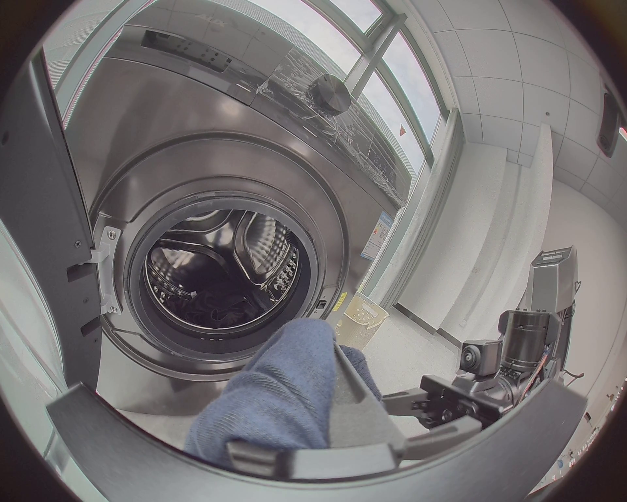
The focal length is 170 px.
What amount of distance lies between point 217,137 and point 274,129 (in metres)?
0.067

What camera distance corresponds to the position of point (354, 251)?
34.6 centimetres

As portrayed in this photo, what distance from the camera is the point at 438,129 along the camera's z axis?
1.601m

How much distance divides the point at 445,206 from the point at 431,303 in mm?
1353

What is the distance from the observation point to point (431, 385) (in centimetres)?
11.7

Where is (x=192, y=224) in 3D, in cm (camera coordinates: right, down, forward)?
(-32.8, -7.0, 39.9)

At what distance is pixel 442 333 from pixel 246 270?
2.704 meters

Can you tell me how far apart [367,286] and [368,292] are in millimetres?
73

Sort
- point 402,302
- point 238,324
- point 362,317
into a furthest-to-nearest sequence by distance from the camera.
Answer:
point 402,302 > point 362,317 > point 238,324

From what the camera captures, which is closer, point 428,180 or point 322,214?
point 322,214

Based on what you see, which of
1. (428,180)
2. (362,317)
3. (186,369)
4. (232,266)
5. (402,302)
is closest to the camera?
(186,369)

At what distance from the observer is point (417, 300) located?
2.040 meters

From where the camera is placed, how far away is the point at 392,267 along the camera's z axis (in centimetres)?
178.5

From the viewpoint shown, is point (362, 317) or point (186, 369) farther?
point (362, 317)

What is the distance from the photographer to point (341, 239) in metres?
0.315

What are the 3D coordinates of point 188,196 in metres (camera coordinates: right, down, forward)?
(-0.141, -0.062, 0.162)

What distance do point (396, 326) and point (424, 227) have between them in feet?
3.812

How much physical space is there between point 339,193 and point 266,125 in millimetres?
149

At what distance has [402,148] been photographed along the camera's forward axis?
1455mm

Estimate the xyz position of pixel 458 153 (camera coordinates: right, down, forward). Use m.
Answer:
(2.028, -1.359, 1.704)

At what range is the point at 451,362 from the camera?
49.12 inches

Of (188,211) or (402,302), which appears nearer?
(188,211)

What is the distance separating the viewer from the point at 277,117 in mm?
168
